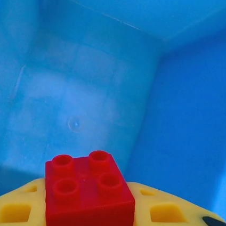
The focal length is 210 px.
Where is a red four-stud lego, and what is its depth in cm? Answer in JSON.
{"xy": [87, 193], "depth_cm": 6.6}
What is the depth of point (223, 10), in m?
0.14
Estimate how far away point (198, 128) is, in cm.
14.2
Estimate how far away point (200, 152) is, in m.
0.14
